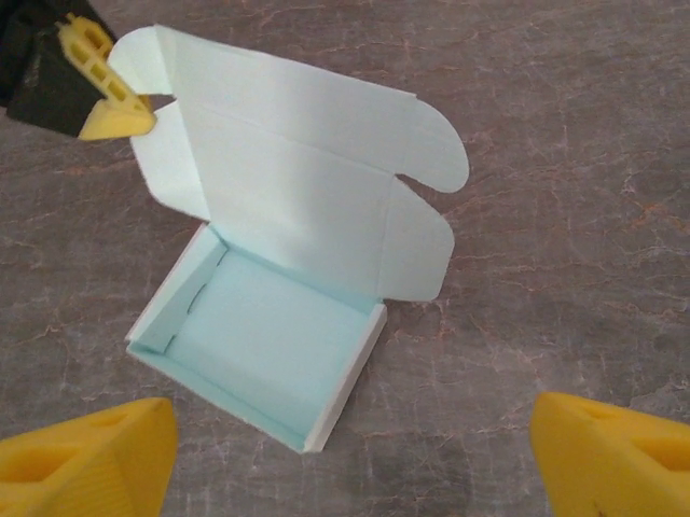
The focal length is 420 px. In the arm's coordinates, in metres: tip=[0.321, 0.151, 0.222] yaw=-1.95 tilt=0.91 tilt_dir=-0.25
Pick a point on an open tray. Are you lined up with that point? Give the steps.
Open tray: at (264, 334)
Where the gripper would land, going straight down: (398, 440)
Error right in the picture ≈ -0.097 m
Error up in the picture ≈ 0.074 m
Picture right, in the arm's axes = (cos(yaw), sin(yaw)) = (cos(-1.95), sin(-1.95)) = (-0.370, -0.929)
Picture up, in the arm's axes = (-sin(yaw), cos(yaw)) = (0.929, -0.370)
Move = error right * picture right + error up * picture up = -0.097 * (-0.370, -0.929) + 0.074 * (0.929, -0.370) = (0.105, 0.063) m
New position = tip + move = (0.321, 0.151) + (0.105, 0.063) = (0.426, 0.214) m
Distance to move = sqrt(0.105^2 + 0.063^2) = 0.122 m
Lined up (within 0.02 m)? 0.122 >= 0.02, so no
